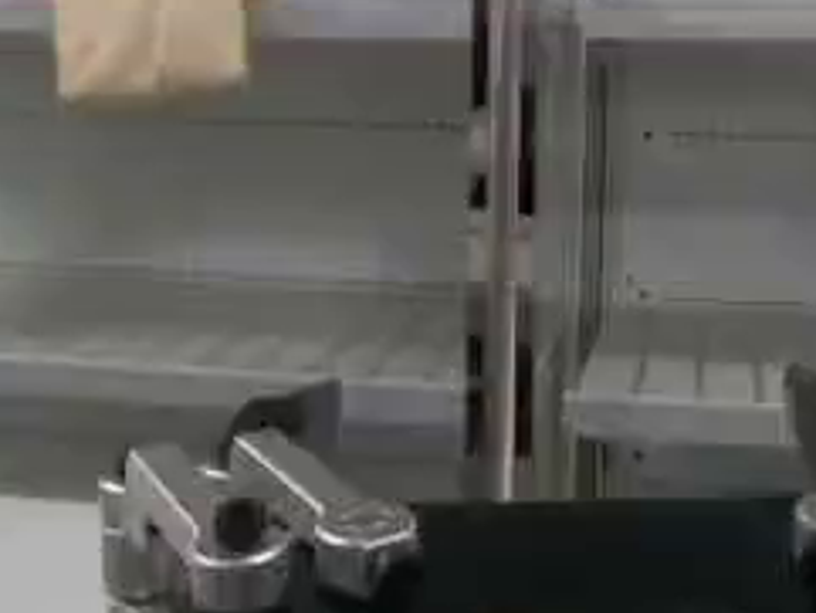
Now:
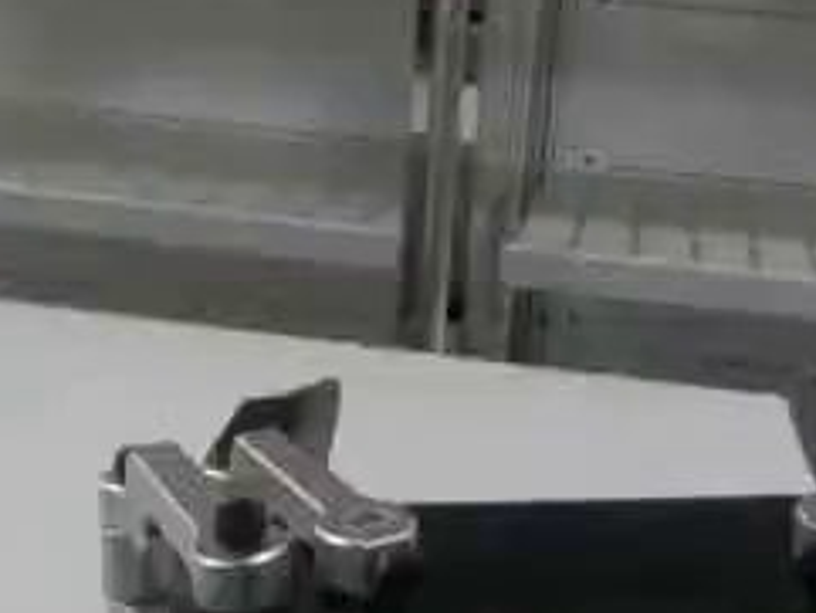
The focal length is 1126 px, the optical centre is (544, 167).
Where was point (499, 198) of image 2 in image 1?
[558, 339]
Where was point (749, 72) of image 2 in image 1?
[800, 198]
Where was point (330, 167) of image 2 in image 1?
[388, 320]
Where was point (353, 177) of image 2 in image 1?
[412, 332]
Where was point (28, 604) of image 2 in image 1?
out of view
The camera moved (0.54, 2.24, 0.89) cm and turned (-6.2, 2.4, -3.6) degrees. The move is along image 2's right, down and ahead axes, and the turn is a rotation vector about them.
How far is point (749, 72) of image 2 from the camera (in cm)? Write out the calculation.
In image 1: (800, 198)
Lens distortion: small
With the camera's turn undone = (800, 198) rotated by (6.2, -2.4, 3.6) degrees = (753, 91)
Shift in y = 91 − 72 = 19 px
Pixels from centre = 91 − 167 = -76 px
Depth = (focal length × move down − pixels from centre × move ahead) ÷ shift = (1126 × 2.24 − (-76) × 0.89) ÷ 19 = (2522.24 − (-67.64)) ÷ 19 = 2589.88 ÷ 19 = 136.3 cm
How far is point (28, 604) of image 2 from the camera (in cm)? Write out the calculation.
In image 1: out of view, so can't triangulate
Estimated depth ≈ 35.1 cm
